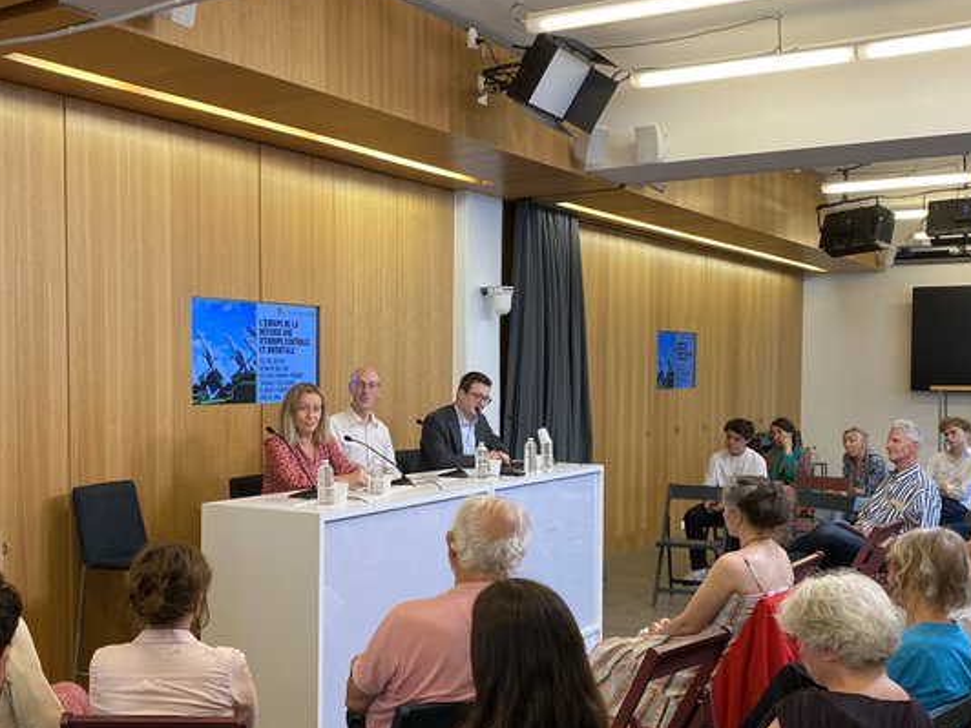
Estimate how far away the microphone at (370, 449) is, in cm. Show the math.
Edge pixels: (348, 435), (404, 484)
Real size across the view ≈ 34.9 cm
Size in the image = √((404 − 348)² + (484 − 435)²) = 74 px
Focal length ≈ 1120 px
Distance from the camera = focal length × real size ÷ size in the image = 1120 × 34.9 ÷ 74 = 528.2 cm
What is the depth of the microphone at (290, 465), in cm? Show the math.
Edge pixels: (272, 428), (272, 493)
Real size across the view ≈ 31.3 cm
Size in the image = 493 − 428 = 65 px
Distance from the camera = focal length × real size ÷ size in the image = 1120 × 31.3 ÷ 65 = 539.3 cm
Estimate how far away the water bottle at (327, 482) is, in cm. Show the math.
Edge pixels: (326, 460), (326, 504)
Real size across the view ≈ 17.4 cm
Size in the image = 504 − 460 = 44 px
Distance from the camera = focal length × real size ÷ size in the image = 1120 × 17.4 ÷ 44 = 442.9 cm
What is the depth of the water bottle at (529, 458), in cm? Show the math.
Edge pixels: (531, 437), (530, 475)
Real size across the view ≈ 20.9 cm
Size in the image = √((531 − 530)² + (475 − 437)²) = 38 px
Distance from the camera = focal length × real size ÷ size in the image = 1120 × 20.9 ÷ 38 = 616.0 cm
